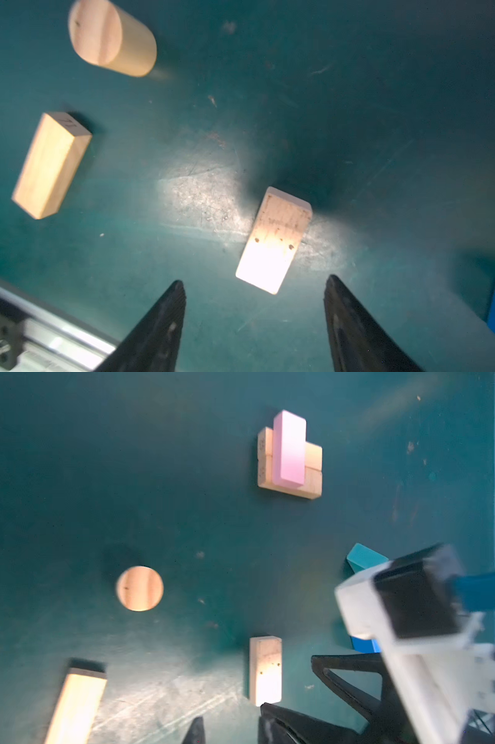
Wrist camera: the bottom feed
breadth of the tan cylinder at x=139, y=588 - 32 millimeters
